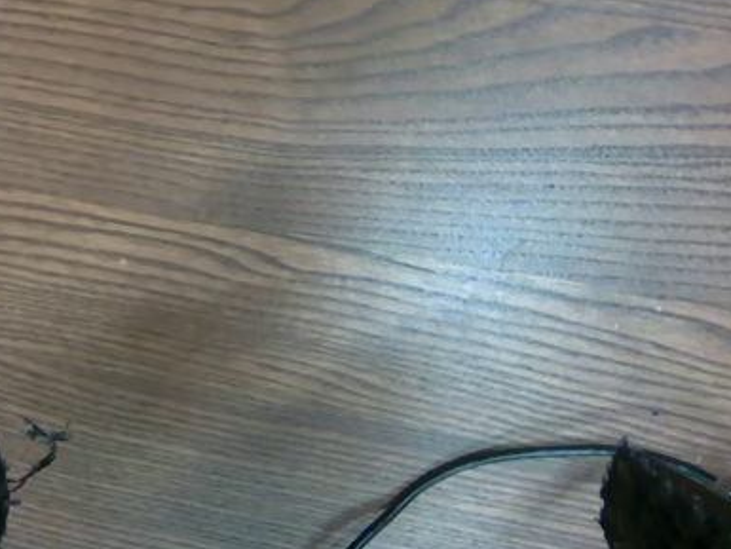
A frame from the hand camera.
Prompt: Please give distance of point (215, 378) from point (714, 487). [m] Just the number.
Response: 0.216

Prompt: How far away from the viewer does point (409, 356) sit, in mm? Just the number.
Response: 269

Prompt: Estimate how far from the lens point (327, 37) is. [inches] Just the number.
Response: 10.7

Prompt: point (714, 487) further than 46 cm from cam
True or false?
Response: False

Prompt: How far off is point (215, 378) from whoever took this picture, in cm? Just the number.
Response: 26.5

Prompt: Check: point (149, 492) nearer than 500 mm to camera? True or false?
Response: True

